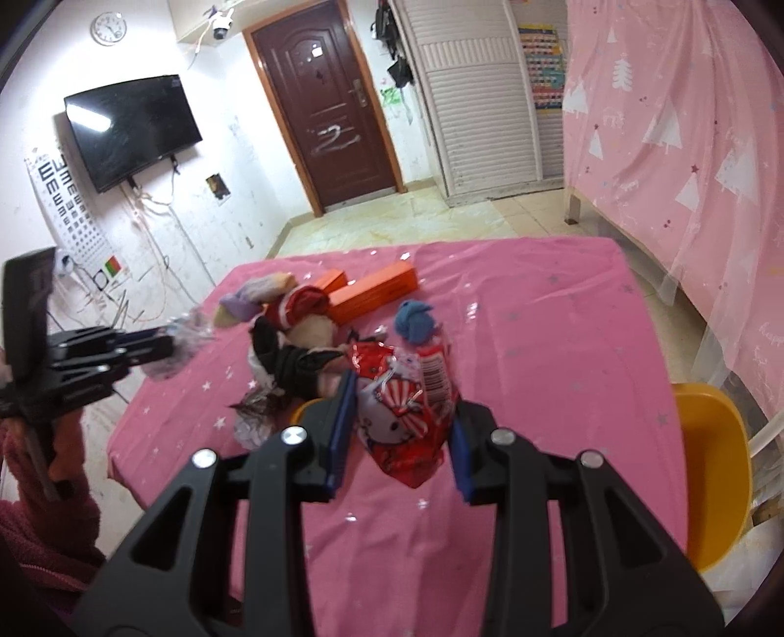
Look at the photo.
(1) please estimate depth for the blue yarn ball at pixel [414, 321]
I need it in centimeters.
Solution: I'd say 23.7 centimeters.
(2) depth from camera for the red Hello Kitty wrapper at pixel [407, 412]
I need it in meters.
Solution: Looks like 0.104 meters.
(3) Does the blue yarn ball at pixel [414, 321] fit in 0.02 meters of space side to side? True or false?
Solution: false
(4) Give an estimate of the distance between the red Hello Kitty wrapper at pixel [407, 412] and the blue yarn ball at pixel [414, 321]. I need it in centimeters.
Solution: They're about 13.6 centimeters apart.
